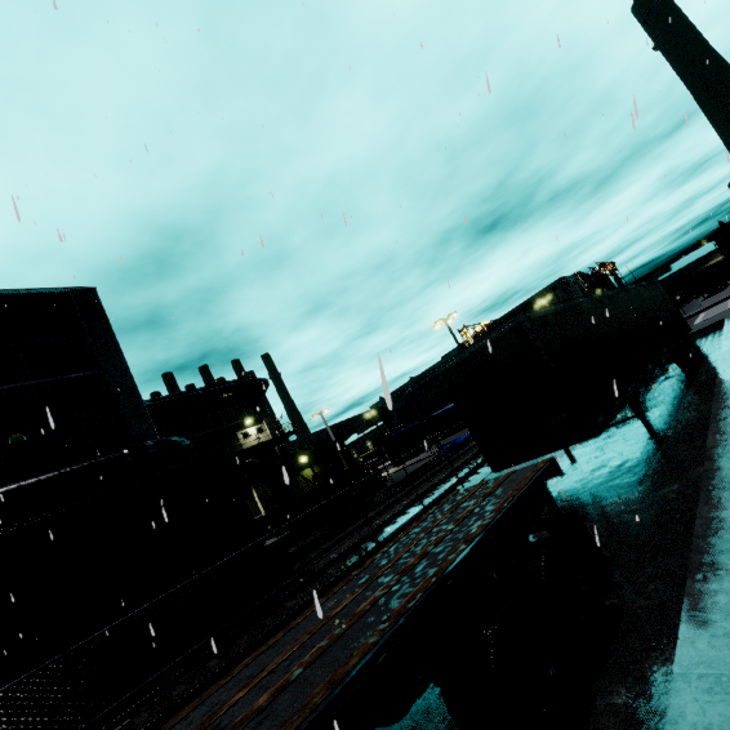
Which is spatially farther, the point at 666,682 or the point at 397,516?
the point at 397,516

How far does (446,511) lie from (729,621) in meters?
3.45

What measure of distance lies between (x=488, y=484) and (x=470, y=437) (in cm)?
2738

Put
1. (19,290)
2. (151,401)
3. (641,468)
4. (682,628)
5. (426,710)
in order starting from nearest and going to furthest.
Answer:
1. (682,628)
2. (426,710)
3. (641,468)
4. (19,290)
5. (151,401)

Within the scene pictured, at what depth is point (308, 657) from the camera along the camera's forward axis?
11.4 ft

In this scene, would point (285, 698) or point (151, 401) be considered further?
point (151, 401)

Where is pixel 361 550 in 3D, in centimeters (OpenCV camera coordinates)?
(-8, 587, 1278)

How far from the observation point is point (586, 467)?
10.7 meters

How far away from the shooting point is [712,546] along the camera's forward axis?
4.07m

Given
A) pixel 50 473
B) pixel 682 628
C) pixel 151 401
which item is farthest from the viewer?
pixel 151 401

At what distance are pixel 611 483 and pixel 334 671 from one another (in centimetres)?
793

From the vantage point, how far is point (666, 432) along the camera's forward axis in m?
10.0

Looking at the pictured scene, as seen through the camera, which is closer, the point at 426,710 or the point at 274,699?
the point at 274,699

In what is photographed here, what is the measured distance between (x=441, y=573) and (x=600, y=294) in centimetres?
1140

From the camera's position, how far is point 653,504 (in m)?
6.69

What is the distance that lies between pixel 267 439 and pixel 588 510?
3429cm

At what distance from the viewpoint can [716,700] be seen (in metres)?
2.54

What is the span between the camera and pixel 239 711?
3.17 m

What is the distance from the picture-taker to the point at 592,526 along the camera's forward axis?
707cm

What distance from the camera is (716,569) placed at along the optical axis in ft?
12.2

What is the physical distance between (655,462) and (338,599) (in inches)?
295

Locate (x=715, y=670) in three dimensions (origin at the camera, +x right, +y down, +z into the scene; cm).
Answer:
(245, 214, 275)

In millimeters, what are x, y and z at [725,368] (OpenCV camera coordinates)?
(10032, 130, 11240)
